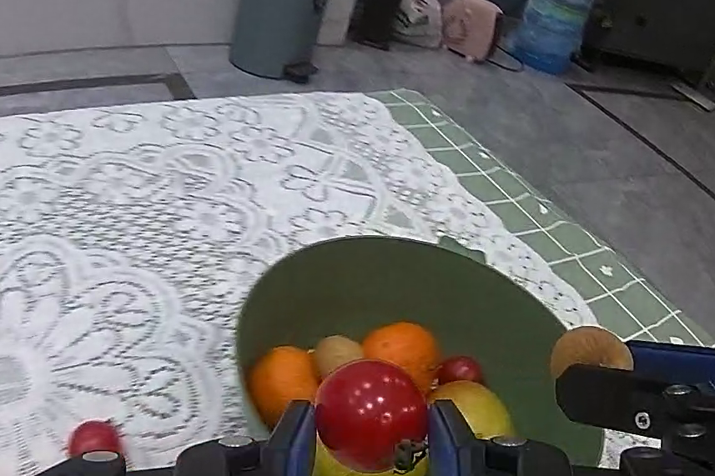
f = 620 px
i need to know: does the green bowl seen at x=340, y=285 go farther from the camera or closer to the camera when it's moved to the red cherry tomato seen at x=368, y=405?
Closer
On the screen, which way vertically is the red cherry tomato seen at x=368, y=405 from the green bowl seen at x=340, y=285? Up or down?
Down
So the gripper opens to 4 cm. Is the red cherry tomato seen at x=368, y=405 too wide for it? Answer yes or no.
No
